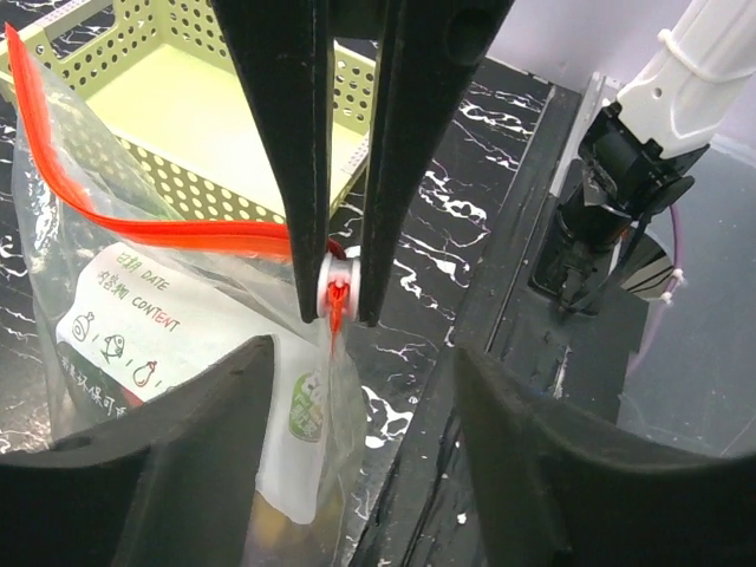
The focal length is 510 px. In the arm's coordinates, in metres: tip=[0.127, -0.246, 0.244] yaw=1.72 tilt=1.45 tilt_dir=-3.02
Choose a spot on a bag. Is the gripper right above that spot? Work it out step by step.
Bag: pixel (161, 286)
Spot straight below the gripper: (361, 349)
Gap right in the picture ≈ -0.067 m
Gap up in the picture ≈ 0.032 m
Picture right, in the arm's axes = (cos(yaw), sin(yaw)) = (cos(1.72), sin(1.72)) = (-0.149, 0.989)
Picture up, in the arm's axes = (-sin(yaw), cos(yaw)) = (-0.989, -0.149)
Move = gap right * picture right + gap up * picture up = -0.067 * (-0.149, 0.989) + 0.032 * (-0.989, -0.149) = (-0.022, -0.071) m
Target = tip + move = (0.127, -0.246) + (-0.022, -0.071) = (0.105, -0.317) m
Length of the move = sqrt((-0.022)^2 + (-0.071)^2) = 0.074 m
Lined up (within 0.02 m)? 0.074 >= 0.02, so no
